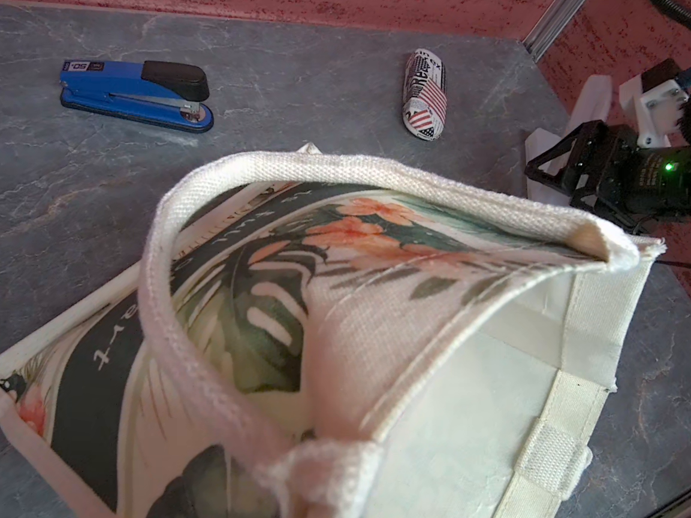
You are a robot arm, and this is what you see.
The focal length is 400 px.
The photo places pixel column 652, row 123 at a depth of 0.420 m.
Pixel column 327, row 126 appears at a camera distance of 0.542 m.
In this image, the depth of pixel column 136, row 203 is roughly 0.397 m.
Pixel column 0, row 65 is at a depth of 0.414 m.
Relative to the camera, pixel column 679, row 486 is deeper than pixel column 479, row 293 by 0.374 m.
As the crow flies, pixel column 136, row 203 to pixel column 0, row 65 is 0.213 m.
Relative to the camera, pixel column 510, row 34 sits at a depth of 0.847 m.
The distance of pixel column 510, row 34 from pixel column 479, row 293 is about 0.910 m.
